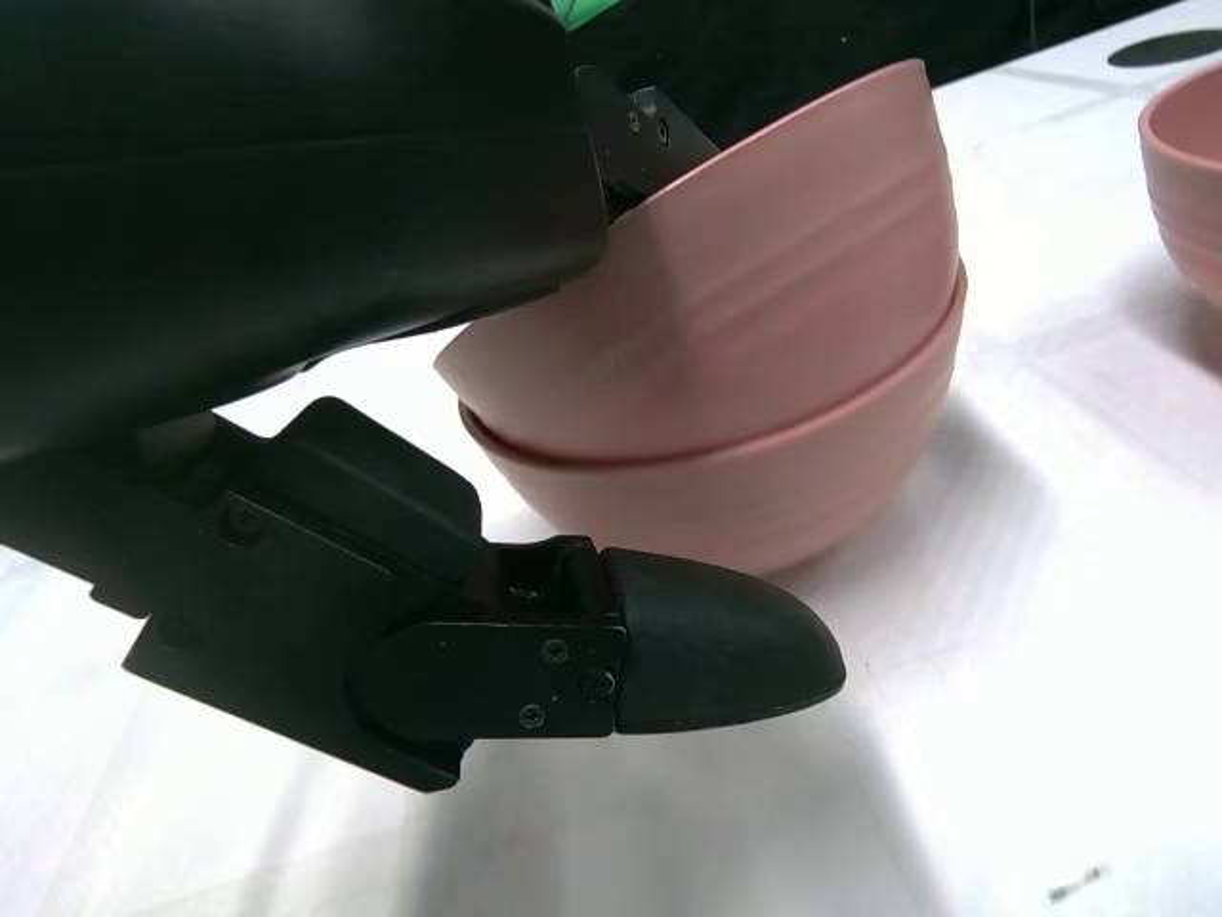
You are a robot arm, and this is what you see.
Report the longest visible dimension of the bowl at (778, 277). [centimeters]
9.0

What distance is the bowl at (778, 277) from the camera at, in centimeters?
11.3

